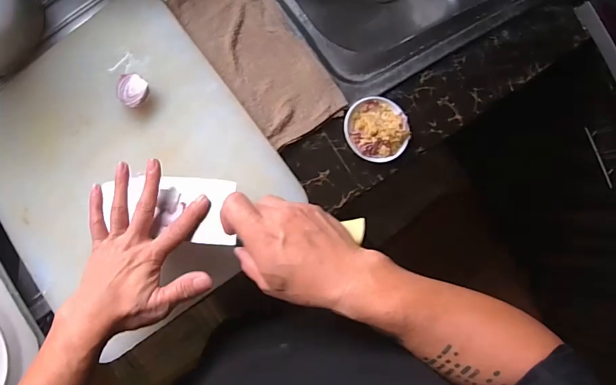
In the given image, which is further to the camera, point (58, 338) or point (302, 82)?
point (302, 82)

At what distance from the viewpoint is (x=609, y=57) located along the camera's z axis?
0.593 meters

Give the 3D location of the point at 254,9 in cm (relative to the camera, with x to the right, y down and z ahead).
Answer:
(-6.7, -24.5, 51.4)

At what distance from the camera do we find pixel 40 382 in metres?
0.282

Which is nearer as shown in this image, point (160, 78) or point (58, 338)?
point (58, 338)

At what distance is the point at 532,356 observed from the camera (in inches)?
11.47

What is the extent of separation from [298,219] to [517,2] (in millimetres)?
576

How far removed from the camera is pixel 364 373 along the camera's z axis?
1.043 feet

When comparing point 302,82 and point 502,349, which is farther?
point 302,82

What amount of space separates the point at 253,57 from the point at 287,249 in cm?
29.4

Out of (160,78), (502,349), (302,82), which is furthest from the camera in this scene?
(302,82)

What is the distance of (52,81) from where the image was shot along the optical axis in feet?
1.532

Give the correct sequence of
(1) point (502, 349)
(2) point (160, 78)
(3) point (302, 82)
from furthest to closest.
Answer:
1. (3) point (302, 82)
2. (2) point (160, 78)
3. (1) point (502, 349)

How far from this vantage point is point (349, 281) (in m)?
0.328

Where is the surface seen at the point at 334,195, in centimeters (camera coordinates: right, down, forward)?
(3.4, 0.4, 52.6)

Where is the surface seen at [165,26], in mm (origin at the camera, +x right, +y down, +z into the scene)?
(-179, -218, 485)

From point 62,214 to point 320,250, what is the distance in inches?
13.09

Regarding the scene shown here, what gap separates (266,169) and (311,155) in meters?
0.074

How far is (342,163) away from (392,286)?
0.236 metres

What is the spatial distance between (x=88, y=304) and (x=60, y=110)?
277mm

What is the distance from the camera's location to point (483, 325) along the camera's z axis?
1.021ft

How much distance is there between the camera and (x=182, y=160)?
1.537 feet

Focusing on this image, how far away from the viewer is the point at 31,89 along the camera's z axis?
0.463 m
